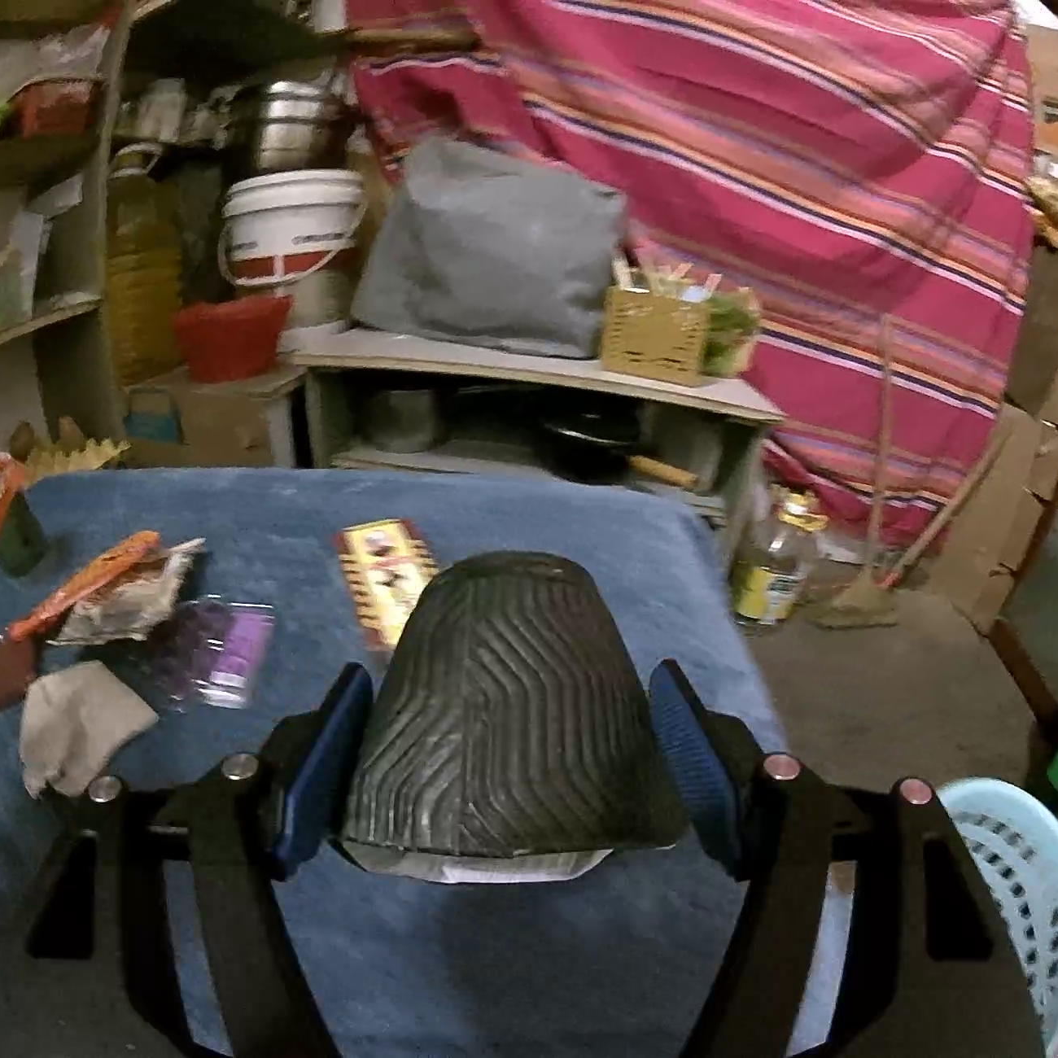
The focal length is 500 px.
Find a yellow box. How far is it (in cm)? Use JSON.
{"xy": [376, 570], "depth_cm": 31.1}
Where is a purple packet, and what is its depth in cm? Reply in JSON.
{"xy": [230, 651], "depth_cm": 25.8}
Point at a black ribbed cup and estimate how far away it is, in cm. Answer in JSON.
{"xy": [506, 717], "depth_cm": 9.2}
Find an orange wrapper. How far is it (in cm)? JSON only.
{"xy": [92, 583], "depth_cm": 25.6}
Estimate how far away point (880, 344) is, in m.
0.94
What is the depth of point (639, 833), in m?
0.08
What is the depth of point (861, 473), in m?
1.07
